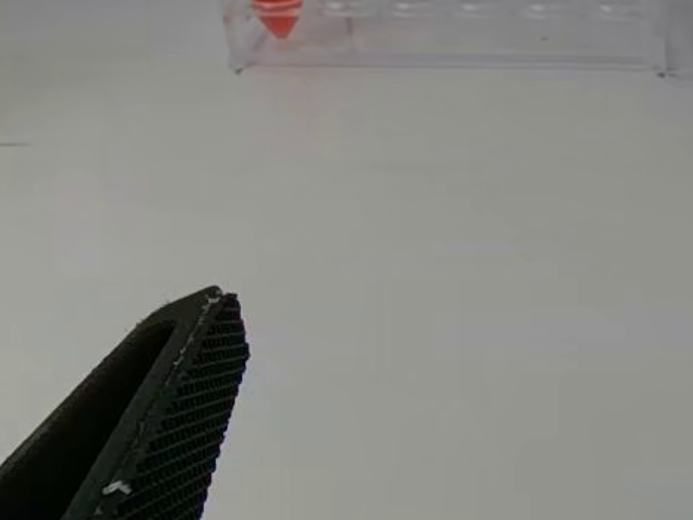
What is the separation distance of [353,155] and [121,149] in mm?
110

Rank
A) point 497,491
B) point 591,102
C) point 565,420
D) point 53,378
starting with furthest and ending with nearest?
point 591,102 → point 53,378 → point 565,420 → point 497,491

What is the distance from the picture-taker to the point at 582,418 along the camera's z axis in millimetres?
298

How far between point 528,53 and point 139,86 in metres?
0.21

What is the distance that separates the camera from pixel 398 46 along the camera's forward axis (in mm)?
542

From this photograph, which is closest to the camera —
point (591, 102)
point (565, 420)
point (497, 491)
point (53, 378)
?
point (497, 491)

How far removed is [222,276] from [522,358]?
126 millimetres

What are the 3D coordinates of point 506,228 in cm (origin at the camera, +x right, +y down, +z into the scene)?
(6.7, -1.3, 39.6)

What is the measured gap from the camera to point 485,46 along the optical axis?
0.54 m

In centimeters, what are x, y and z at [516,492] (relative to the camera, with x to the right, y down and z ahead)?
(5.0, 6.9, 27.6)

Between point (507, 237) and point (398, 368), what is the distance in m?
0.09

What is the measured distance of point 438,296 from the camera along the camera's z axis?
14.23 inches

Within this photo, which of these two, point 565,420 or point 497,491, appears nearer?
point 497,491

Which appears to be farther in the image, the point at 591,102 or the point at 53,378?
the point at 591,102

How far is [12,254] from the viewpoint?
1.366 ft

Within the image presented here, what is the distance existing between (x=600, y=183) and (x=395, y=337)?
0.14m

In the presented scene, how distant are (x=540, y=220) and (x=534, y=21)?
7.55 inches

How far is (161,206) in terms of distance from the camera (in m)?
0.44

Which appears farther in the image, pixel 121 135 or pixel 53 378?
pixel 121 135

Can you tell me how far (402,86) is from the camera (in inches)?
20.36

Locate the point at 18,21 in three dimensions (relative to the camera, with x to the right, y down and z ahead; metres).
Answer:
(-0.192, -0.142, 0.644)

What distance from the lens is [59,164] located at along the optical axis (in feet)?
1.57

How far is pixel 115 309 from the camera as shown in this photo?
377 millimetres
